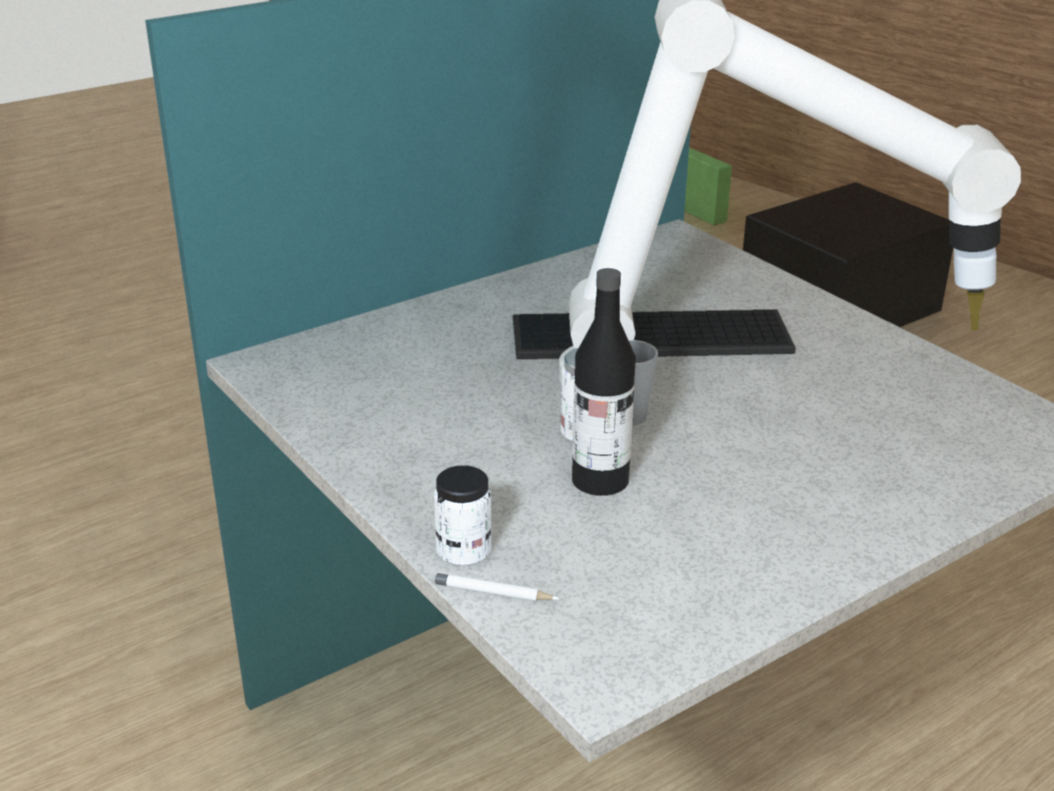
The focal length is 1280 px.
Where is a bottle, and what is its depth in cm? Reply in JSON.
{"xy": [603, 396], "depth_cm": 159.0}
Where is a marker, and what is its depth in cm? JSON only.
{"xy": [492, 587], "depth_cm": 148.9}
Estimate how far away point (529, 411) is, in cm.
184.6
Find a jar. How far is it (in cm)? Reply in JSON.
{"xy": [463, 515], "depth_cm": 149.7}
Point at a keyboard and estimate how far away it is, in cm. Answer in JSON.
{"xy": [667, 333], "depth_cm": 201.9}
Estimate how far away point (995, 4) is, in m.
3.727
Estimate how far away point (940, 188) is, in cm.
406.8
